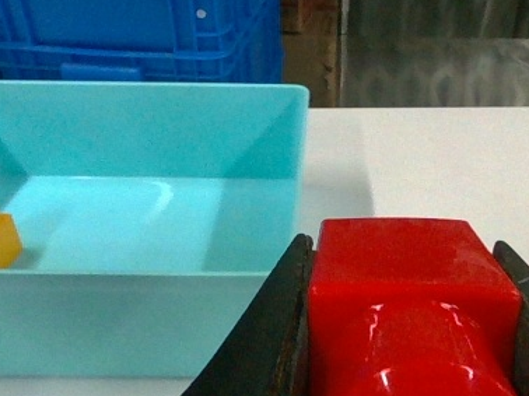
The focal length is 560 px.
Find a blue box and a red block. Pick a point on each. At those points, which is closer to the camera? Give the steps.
Blue box: pixel (150, 193), depth ≈ 52.5 cm
Red block: pixel (412, 302), depth ≈ 8.2 cm
Comparison: 8.2 < 52.5
Closer to the camera: red block
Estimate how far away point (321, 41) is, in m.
1.129
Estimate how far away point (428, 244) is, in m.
0.095
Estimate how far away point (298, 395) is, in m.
0.079
